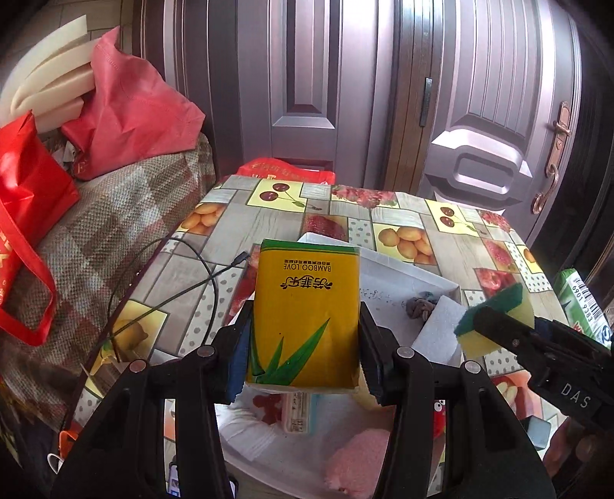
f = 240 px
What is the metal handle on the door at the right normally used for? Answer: Opening and closing the door
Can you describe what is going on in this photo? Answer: A black gripper holds a yellow pack with green leaves printed on it above a white tray of assorted items. The tray sits on a table with a patterned covering showing fruit and other food. Behind it are dark panelled doors, and on the left are red bags and a plaid cloth.
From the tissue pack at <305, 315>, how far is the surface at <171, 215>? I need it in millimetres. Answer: 490 mm
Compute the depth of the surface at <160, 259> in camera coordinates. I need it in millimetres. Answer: 345 mm
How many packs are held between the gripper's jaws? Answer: One
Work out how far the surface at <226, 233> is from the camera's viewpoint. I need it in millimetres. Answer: 402 mm
